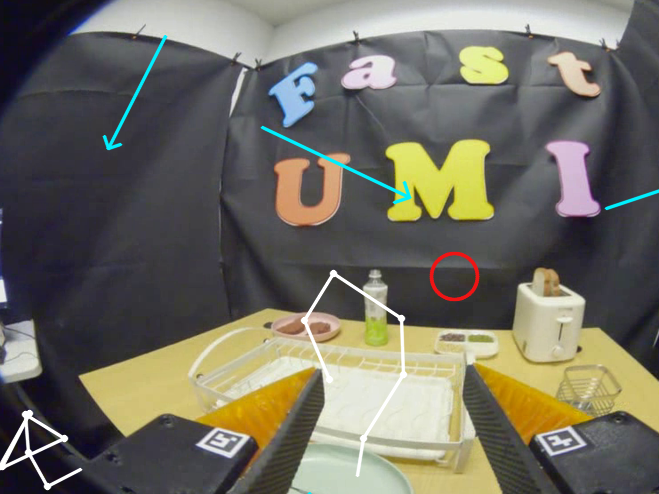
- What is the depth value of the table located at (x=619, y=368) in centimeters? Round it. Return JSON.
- {"estimate_cm": 30}
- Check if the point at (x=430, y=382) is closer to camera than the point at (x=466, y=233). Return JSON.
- {"estimate": true}
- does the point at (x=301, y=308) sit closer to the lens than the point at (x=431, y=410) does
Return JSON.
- {"estimate": false}
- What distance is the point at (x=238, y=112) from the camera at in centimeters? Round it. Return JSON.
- {"estimate_cm": 115}
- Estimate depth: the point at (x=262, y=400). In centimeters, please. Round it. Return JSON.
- {"estimate_cm": 10}
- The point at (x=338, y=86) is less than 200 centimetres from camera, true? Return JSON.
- {"estimate": true}
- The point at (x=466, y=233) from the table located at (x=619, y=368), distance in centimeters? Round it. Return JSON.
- {"estimate_cm": 64}
